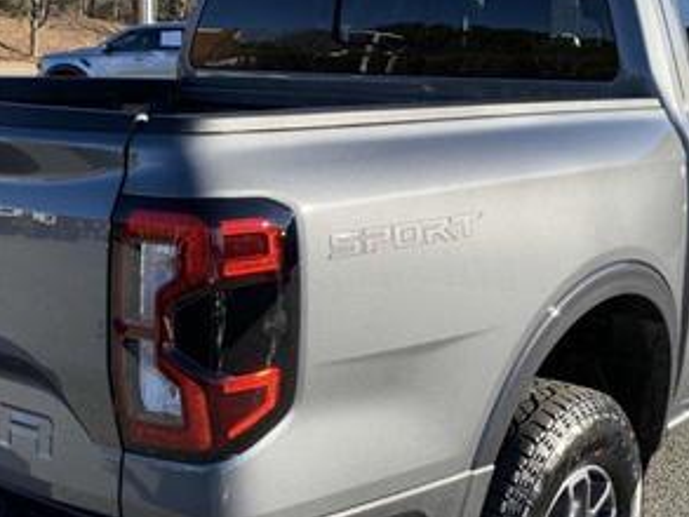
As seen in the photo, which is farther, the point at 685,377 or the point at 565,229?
the point at 685,377

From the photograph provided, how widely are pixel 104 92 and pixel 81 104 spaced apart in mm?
118

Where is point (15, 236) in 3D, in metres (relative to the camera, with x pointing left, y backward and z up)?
(0.58, -2.16, 0.04)

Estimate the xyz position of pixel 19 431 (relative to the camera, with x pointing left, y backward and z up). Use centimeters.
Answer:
(59, -222, -31)

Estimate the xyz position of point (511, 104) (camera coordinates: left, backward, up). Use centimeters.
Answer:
(-36, -277, 33)

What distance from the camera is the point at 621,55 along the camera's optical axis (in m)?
3.48

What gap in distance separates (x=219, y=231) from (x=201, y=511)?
18.6 inches

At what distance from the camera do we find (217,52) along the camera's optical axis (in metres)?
4.41

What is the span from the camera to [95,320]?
2.06 metres

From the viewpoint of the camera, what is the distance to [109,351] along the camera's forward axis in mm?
2054

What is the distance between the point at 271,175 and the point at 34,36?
45.8m

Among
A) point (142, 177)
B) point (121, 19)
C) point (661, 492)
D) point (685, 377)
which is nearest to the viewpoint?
point (142, 177)

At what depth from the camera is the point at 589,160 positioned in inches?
114

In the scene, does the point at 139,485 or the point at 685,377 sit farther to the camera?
the point at 685,377

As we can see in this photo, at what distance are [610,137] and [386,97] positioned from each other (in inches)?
36.3

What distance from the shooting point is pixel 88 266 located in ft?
6.76

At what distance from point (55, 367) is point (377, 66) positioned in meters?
2.14

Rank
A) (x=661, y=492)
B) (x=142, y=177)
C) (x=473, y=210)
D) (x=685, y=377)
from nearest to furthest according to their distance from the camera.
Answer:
(x=142, y=177)
(x=473, y=210)
(x=685, y=377)
(x=661, y=492)

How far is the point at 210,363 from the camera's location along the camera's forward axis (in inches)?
80.1

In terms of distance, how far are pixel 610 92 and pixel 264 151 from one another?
1.63 metres

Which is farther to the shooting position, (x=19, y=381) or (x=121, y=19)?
(x=121, y=19)

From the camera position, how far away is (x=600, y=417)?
2.88m

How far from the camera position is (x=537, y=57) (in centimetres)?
371
